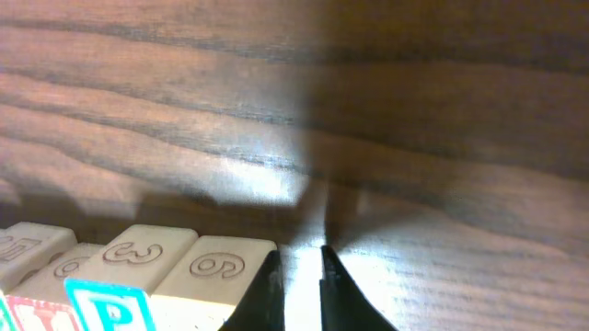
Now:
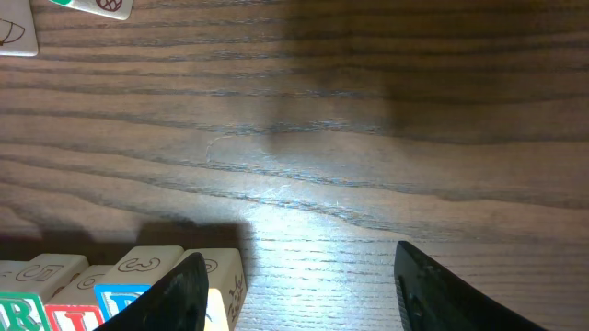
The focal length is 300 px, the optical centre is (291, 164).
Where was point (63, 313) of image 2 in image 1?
[31, 309]
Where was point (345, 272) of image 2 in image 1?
[435, 292]
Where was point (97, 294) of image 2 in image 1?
[68, 292]
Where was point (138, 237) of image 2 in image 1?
[138, 212]
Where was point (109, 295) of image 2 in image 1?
[85, 295]
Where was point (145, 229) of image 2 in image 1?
[147, 202]
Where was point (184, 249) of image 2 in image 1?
[198, 235]
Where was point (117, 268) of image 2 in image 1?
[102, 254]
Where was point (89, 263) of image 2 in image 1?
[77, 240]
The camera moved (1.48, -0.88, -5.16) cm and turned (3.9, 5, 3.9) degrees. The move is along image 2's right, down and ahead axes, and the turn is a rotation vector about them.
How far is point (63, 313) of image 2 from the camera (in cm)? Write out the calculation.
Same point in image 1: (31, 309)
Lens distortion: small
With the camera's turn undone = (31, 309) rotated by (-3.9, -5, -3.9) degrees = (-18, 370)
Parallax in x = -18 − 63 = -81 px
Pixels from centre = -18 − 291 = -309 px
Depth = (focal length × move right − pixels from centre × move ahead) / parallax = (300 × 1.48 − (-309) × (-5.16)) / (-81) = (444 − 1594.44) / (-81) = -1150.44 / (-81) = 14.2 cm
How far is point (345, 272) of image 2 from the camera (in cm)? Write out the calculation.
Same point in image 1: (435, 292)
Lens distortion: small
With the camera's turn undone = (435, 292) rotated by (-3.9, -5, -3.9) degrees = (417, 302)
Parallax in x = 417 − 345 = 72 px
Pixels from centre = 417 − 291 = 126 px
Depth = (focal length × move right − pixels from centre × move ahead) / parallax = (300 × 1.48 − 126 × (-5.16)) / 72 = (444 − (-650.16)) / 72 = 1094.16 / 72 = 15.2 cm
